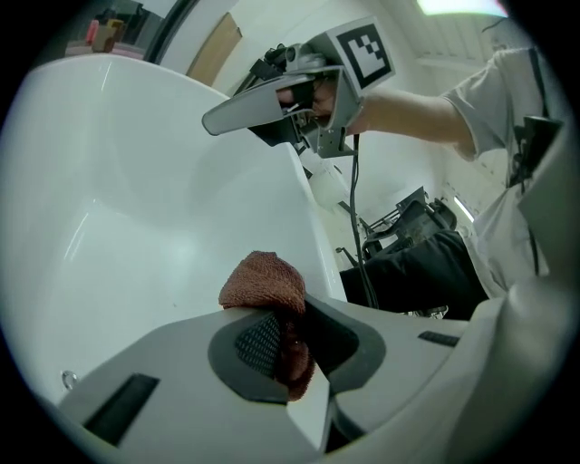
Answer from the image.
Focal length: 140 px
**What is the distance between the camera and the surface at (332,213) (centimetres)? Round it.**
217 centimeters

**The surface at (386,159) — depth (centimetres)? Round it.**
204 centimeters

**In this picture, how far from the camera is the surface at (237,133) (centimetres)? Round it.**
32 centimeters

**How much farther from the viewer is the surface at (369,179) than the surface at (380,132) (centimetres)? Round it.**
74 centimeters

